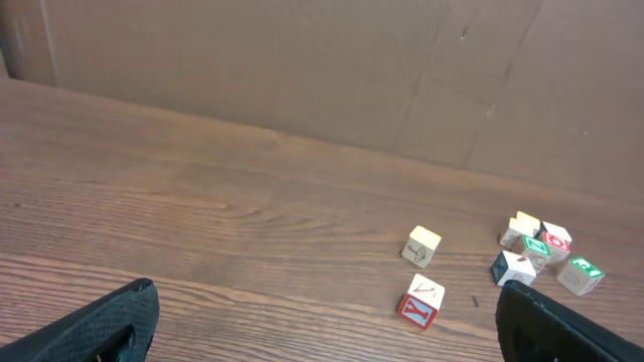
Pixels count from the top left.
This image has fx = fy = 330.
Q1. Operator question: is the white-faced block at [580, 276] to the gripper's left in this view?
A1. no

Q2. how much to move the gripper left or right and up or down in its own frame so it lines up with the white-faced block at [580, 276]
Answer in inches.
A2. 11.6 inches right; 7.4 inches down.

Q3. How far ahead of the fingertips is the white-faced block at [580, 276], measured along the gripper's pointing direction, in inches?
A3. 8.5 inches forward.

